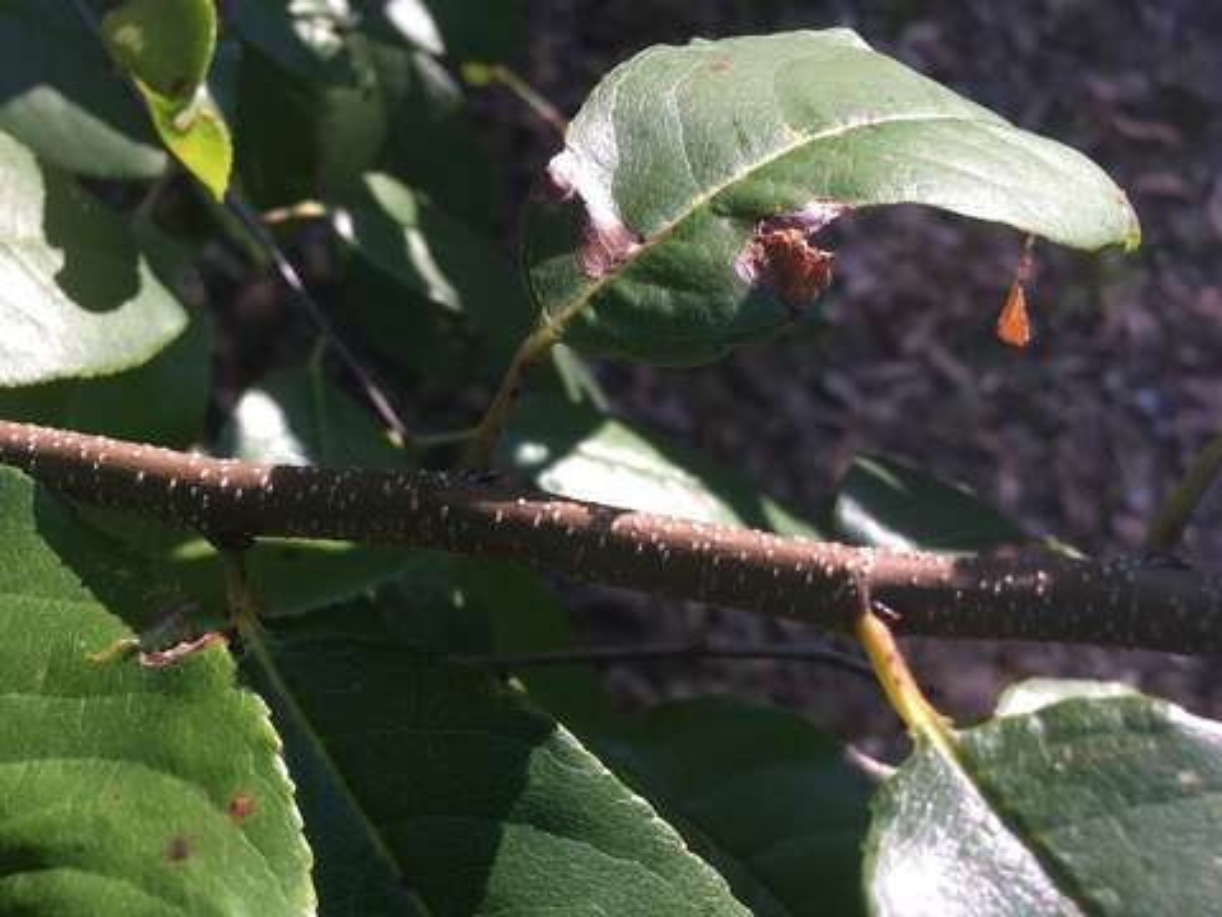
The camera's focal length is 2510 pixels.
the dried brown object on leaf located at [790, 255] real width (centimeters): 0.9
